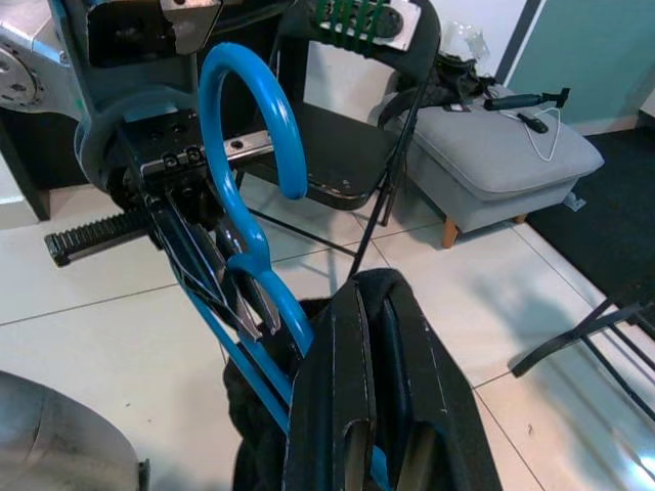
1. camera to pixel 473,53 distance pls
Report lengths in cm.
120.8
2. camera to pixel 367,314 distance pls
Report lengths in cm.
8.7
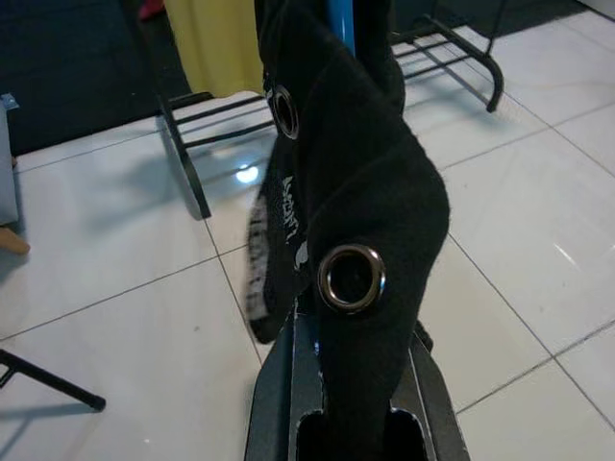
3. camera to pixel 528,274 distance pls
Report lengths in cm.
83.2
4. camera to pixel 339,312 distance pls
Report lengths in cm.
6.7
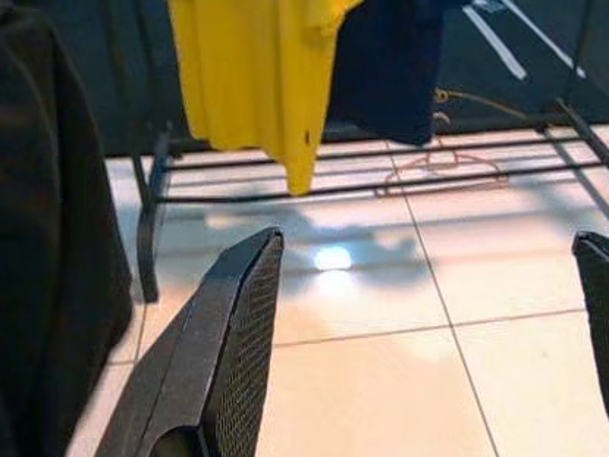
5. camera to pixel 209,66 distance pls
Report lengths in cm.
94.1
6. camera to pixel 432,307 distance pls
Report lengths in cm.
100.7
